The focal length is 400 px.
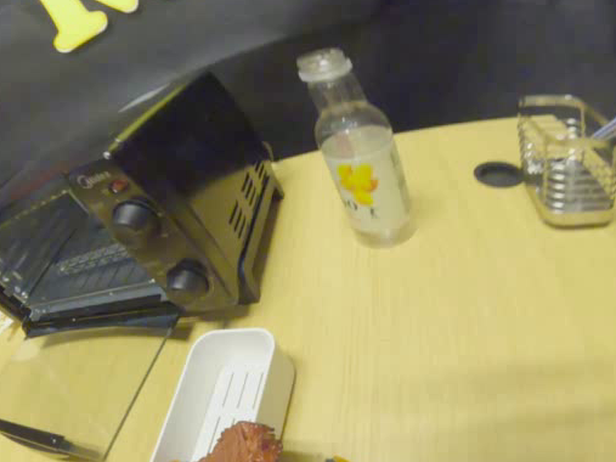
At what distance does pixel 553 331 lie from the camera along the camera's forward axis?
0.758 feet

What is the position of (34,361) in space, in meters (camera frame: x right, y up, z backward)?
(-0.370, -0.184, -0.405)

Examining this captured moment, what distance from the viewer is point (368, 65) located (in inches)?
21.74

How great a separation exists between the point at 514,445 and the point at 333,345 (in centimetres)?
16.0

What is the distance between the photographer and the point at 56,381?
357 millimetres

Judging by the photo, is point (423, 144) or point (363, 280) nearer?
point (363, 280)

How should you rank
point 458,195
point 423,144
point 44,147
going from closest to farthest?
1. point 458,195
2. point 423,144
3. point 44,147

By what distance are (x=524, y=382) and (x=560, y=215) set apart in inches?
6.83

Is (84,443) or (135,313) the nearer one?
(84,443)

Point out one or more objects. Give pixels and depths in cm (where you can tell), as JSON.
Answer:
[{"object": "wire cup", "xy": [566, 167]}, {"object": "oven", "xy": [123, 221], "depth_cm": 24.0}, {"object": "bottle", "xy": [360, 155], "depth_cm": 30.6}, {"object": "tray", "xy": [226, 392], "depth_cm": 27.0}]

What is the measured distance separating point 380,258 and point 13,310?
44.8 cm

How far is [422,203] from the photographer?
403 millimetres

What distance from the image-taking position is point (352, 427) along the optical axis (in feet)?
0.732

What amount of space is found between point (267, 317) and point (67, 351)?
28.2cm

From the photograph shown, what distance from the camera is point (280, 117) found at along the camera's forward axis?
0.621m

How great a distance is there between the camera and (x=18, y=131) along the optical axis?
0.627 meters

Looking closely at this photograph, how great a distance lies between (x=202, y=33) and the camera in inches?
21.05

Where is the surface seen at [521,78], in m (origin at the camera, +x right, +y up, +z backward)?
(0.350, 0.302, -0.519)
